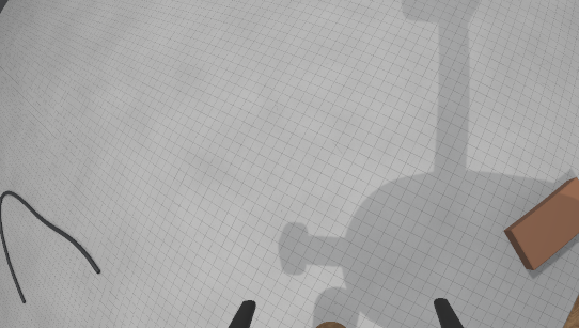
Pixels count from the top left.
Operator: closest to cam between the spot at pixel x=251, y=66 and the spot at pixel x=424, y=183? Tell me briefly.
Robot: Should be the spot at pixel x=424, y=183.
Operator: Less than 34cm between the lens and the block at x=551, y=223?
Robot: Yes.
Operator: Range to the spot at pixel x=78, y=87? A rough figure will do. Tell me briefly.
Robot: Looks like 34cm.
